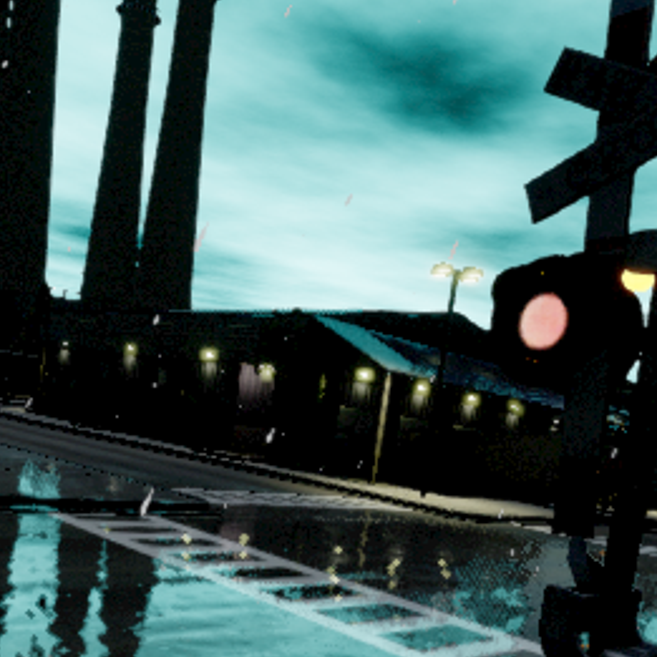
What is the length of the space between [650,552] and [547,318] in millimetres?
26150

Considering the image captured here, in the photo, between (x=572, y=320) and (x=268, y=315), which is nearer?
(x=572, y=320)

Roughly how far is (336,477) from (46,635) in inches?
1231

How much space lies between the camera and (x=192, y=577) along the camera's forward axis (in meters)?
13.2

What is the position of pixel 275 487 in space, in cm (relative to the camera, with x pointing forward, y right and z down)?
(3242, -213, 662)

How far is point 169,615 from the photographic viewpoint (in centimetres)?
1061

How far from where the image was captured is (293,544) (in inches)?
715

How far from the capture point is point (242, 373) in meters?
45.7

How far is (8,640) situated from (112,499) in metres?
11.1

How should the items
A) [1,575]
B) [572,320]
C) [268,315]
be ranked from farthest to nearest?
[268,315] → [1,575] → [572,320]

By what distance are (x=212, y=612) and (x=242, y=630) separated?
0.89 m

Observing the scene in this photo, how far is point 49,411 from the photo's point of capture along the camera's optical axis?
61877mm

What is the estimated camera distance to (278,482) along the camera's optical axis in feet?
115

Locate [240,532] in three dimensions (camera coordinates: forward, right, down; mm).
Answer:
(19008, -2123, 4996)

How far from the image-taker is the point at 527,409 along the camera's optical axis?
56133mm

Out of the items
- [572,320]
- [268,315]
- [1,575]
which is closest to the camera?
[572,320]

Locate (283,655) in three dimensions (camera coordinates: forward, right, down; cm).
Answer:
(937, -57, 405)

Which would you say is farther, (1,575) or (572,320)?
(1,575)

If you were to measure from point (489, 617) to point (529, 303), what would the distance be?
32.2 feet

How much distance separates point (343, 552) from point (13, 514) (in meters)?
7.23

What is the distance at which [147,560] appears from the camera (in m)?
14.2

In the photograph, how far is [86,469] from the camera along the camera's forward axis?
26317 millimetres
